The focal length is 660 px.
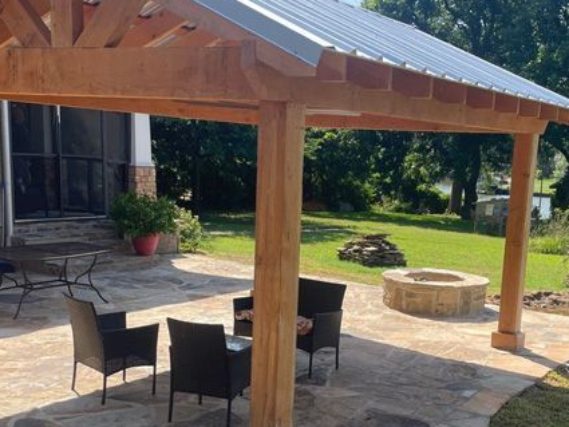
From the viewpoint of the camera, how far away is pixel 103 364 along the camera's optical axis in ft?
16.4

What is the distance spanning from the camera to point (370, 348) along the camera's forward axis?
6.84 metres

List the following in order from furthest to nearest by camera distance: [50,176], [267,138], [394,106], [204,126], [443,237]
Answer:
[204,126], [443,237], [50,176], [394,106], [267,138]

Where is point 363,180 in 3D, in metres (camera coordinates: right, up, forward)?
(3.29, 1.38, 26.98)

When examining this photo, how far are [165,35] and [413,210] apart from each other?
23.8m

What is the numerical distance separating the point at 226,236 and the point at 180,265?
5.01 meters

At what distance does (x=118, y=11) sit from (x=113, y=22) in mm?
87

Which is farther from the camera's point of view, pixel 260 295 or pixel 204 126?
pixel 204 126

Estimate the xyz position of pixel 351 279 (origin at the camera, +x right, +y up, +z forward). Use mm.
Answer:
(1149, -1120, 11094)

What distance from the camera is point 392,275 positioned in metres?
8.79

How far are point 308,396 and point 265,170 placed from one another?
2.39 m

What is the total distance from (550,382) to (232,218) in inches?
642

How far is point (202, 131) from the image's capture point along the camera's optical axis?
21.9 m

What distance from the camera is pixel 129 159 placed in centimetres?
1271

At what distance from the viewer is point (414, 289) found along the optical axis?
834cm

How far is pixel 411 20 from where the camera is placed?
2486cm

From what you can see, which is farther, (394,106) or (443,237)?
(443,237)

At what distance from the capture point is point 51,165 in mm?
13122

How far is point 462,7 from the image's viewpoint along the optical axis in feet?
81.0

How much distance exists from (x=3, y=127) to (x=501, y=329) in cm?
787

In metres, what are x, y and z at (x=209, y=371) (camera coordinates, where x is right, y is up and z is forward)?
(-0.51, -1.09, 4.55)

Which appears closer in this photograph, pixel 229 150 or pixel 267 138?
pixel 267 138

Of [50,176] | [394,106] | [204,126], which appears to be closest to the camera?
[394,106]
